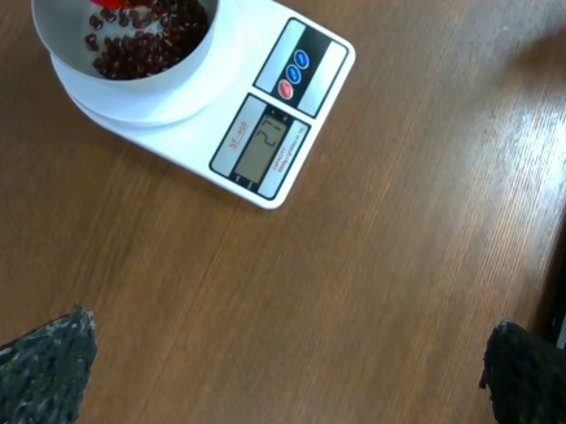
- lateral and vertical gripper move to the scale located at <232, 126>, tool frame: 4.9 centimetres to the left, 2.4 centimetres down
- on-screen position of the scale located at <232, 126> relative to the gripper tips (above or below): above
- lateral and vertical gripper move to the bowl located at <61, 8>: 16.3 centimetres to the left, 6.0 centimetres up
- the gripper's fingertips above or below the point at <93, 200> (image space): below
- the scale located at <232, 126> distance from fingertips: 24.7 centimetres
